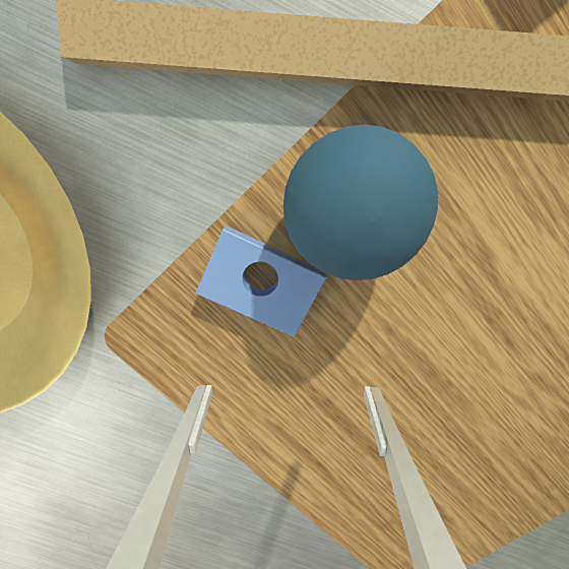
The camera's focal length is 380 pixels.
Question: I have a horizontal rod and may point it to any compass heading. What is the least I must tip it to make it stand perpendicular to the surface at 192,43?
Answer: 90°.

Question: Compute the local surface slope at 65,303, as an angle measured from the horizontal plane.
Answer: 28°.

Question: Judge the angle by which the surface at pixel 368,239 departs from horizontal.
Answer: 14°.

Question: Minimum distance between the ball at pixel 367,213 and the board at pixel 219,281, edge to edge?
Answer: 0.013 m.

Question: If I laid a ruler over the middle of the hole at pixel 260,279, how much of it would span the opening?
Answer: 0.020 m.

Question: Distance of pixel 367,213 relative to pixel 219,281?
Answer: 0.096 m.

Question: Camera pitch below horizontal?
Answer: 72°.

